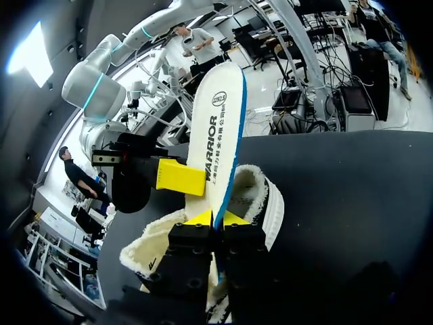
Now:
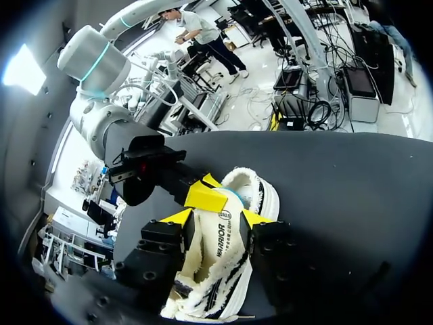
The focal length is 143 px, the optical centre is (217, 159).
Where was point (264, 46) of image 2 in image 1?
[264, 69]
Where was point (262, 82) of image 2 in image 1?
[261, 104]
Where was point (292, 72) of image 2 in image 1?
[291, 93]
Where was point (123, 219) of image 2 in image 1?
[111, 228]
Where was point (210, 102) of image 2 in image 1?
hidden
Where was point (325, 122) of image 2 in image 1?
hidden
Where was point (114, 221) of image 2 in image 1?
[102, 231]
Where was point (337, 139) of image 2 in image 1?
[340, 136]
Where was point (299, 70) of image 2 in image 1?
[297, 91]
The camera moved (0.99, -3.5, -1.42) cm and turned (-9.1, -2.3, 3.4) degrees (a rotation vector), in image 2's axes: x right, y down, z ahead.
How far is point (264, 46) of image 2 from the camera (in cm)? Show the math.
Same point in image 1: (264, 69)
Lens distortion: too large to triangulate
Depth by eye ≈ 221.8 cm
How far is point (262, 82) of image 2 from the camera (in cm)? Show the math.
Same point in image 1: (261, 104)
Lens distortion: too large to triangulate
Depth by eye ≈ 164.1 cm
